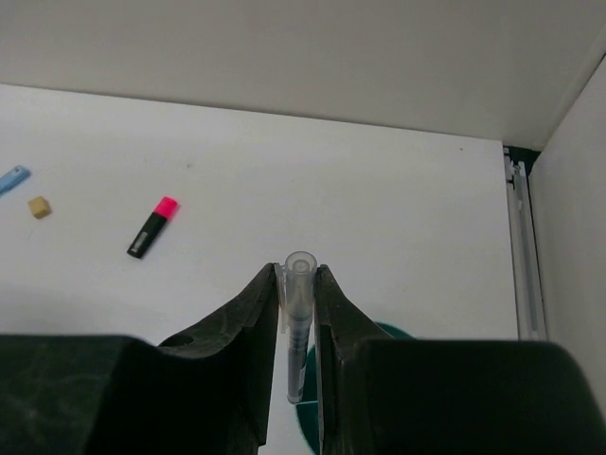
When the surface at x=181, y=110 and the surface at x=487, y=47 are compared by camera distance, the farther is the surface at x=181, y=110.
The z-distance from the camera to the surface at x=49, y=191 is 61.9 centimetres.
From where the picture was taken, the surface at x=307, y=120 is about 67.9 centimetres away.
The z-distance from the camera to the surface at x=197, y=171 is 62.8 centimetres.
Looking through the camera, the surface at x=555, y=231 is about 54.0 centimetres away.
The range from the camera to the surface at x=396, y=177 is 60.6 centimetres.
